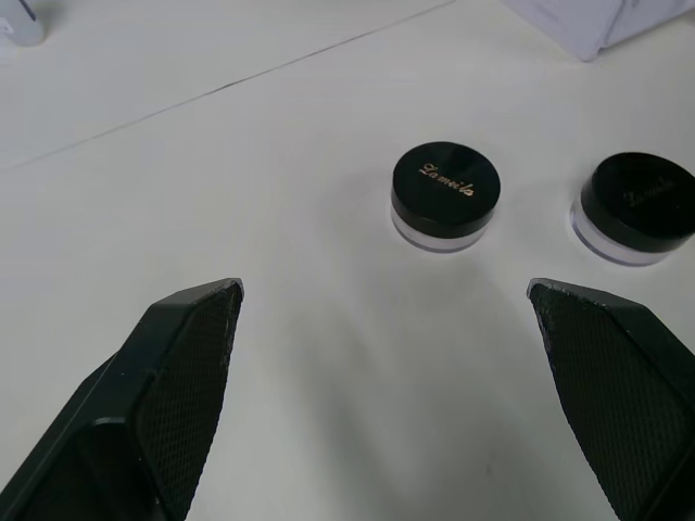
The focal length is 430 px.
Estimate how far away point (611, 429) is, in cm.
7.1
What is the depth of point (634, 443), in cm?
6.6
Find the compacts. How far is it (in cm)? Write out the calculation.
Pixel: (445, 195)
Edge pixels: (393, 173), (493, 207)
Apparent size = √((493 − 393)² + (207 − 173)²) = 106 px
True size ≈ 5.0 cm
Distance = focal length × true size / apparent size = 430 × 5.0 / 106 = 20.3 cm
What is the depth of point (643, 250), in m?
0.195
